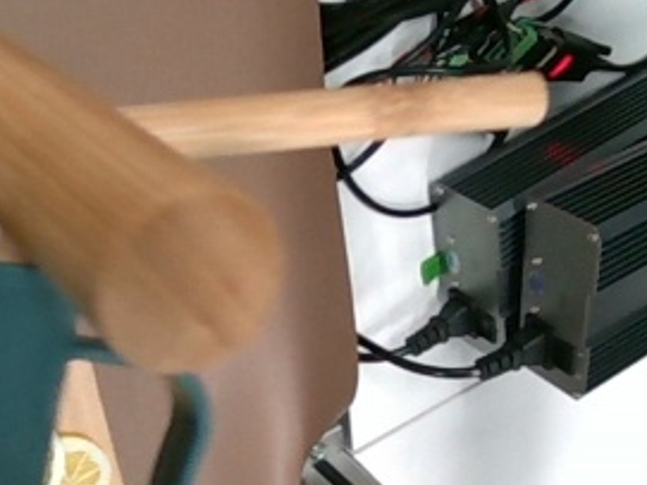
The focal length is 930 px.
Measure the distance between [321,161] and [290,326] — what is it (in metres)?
0.095

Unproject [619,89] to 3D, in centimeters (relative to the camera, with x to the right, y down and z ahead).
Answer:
(19.9, -10.2, 62.3)

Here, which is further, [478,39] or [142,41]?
[478,39]

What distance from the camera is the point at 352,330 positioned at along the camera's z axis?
553 millimetres

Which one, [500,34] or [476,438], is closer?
[500,34]

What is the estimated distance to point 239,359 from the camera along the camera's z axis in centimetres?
51.1

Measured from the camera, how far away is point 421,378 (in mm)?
646

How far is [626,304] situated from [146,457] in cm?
28.6

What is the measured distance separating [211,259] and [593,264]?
423 mm

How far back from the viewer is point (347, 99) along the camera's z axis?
0.161m

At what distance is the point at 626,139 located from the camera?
570 millimetres

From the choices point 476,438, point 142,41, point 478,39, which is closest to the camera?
point 142,41

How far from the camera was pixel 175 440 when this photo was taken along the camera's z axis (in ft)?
0.510

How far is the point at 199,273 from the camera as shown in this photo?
108mm

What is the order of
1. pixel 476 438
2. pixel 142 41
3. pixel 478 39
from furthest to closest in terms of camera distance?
pixel 476 438, pixel 478 39, pixel 142 41

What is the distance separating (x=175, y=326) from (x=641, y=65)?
23.54 inches

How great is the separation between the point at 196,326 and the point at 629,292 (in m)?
0.462

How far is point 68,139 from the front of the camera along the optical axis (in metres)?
0.113

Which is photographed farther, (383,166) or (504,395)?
(504,395)

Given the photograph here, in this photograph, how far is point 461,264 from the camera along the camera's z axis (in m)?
0.583

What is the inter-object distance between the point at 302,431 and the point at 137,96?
0.762 ft

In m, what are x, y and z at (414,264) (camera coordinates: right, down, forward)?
(0.059, 0.015, 0.595)

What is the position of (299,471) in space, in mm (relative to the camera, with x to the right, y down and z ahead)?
(-15, 143, 569)
